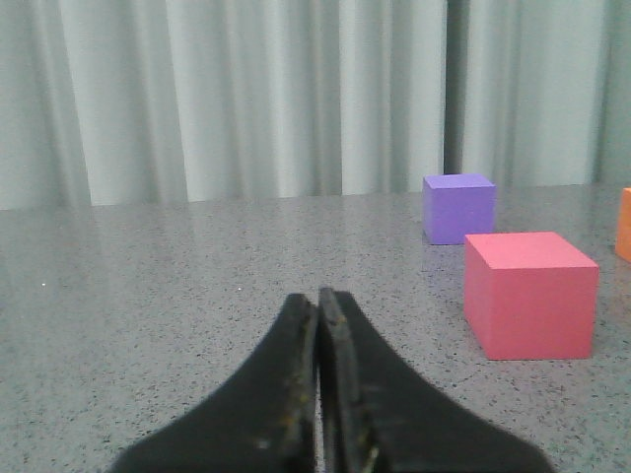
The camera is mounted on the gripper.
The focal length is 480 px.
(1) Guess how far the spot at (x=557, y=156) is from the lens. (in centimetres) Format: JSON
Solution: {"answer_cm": 70.6}
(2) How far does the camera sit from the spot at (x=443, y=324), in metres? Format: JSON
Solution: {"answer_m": 0.339}
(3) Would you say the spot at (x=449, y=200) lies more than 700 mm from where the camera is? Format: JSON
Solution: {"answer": false}
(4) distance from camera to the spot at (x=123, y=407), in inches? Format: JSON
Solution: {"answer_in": 10.7}
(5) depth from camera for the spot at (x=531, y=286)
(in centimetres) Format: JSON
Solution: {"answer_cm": 28.2}
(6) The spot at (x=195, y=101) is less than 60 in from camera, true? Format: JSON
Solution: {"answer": true}
